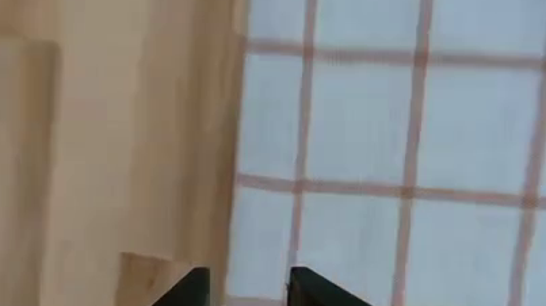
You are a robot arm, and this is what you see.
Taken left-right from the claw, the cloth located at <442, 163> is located 100 millimeters to the right.
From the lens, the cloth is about 211 millimeters away.
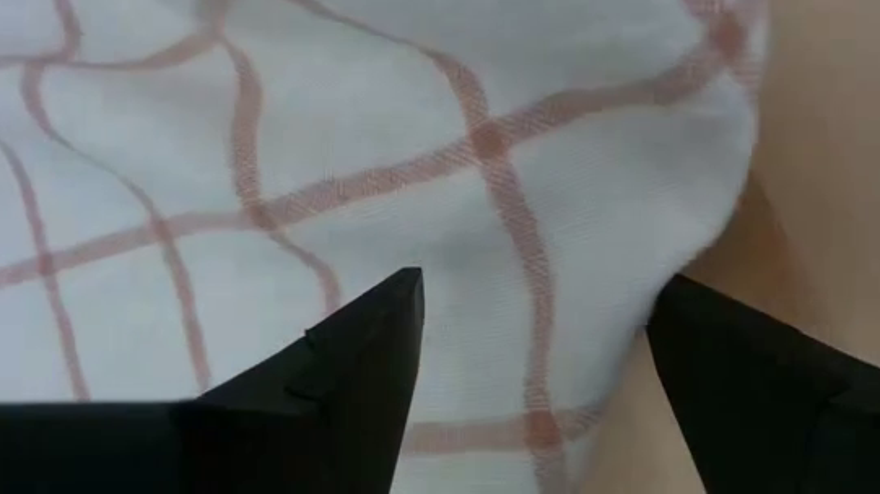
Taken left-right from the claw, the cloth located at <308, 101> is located 58 millimeters to the left.
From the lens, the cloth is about 139 millimeters away.
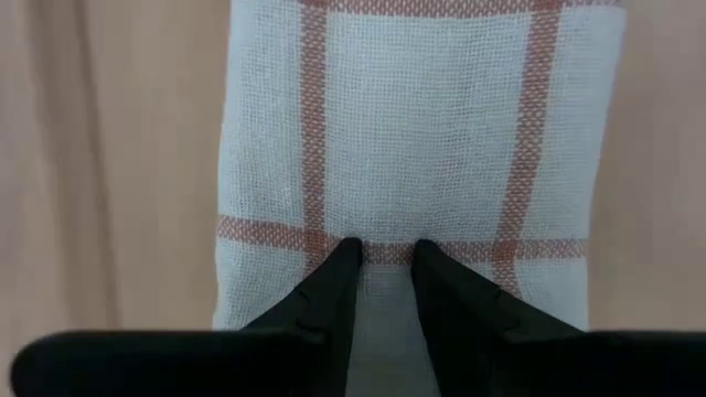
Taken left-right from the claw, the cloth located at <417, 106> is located 7 millimeters to the right.
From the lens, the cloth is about 101 millimeters away.
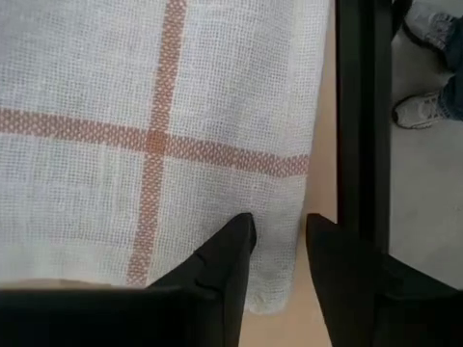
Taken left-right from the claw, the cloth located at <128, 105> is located 49 millimeters to the left.
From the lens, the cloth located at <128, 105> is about 99 millimeters away.
